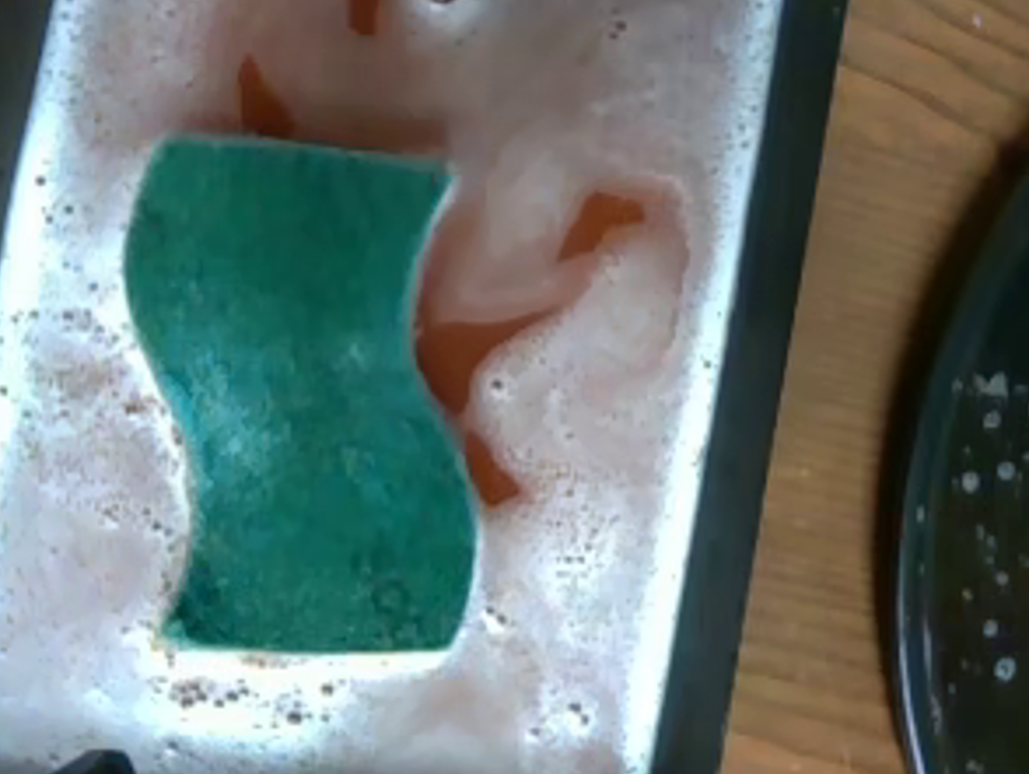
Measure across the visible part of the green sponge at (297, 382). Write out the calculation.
Actual size ≈ 11.8 cm
Edge pixels: (278, 144), (320, 653)
Size in pixels = sqrt((320 - 278)^2 + (653 - 144)^2) = 511 px
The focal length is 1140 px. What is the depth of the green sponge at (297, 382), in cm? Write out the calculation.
Distance from the camera = focal length * actual size / size in pixels = 1140 * 11.8 / 511 = 26.3 cm
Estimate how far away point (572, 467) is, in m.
0.29
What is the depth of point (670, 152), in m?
0.30
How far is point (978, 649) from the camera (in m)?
0.32
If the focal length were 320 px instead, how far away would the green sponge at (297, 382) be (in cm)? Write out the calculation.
Distance from the camera = focal length * actual size / size in pixels = 320 * 11.8 / 511 = 7.4 cm
